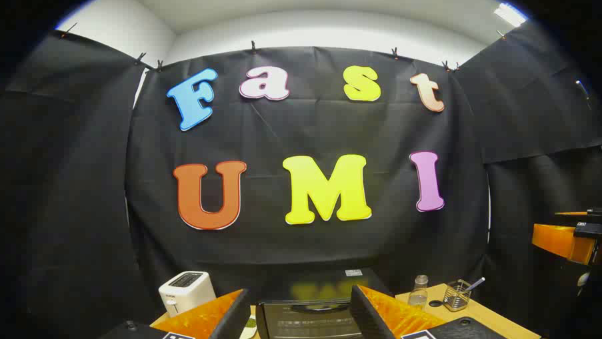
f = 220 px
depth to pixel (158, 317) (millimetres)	554
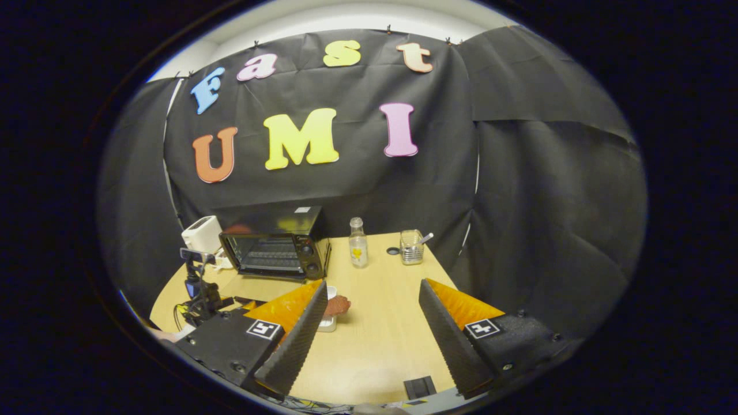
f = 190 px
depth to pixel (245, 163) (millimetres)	727
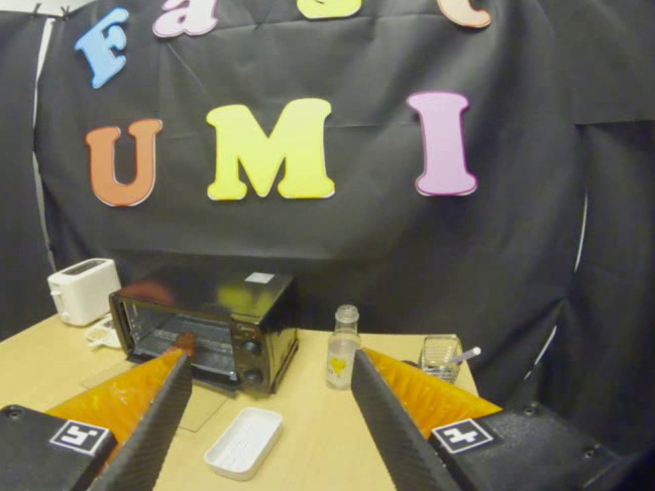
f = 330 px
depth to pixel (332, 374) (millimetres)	558
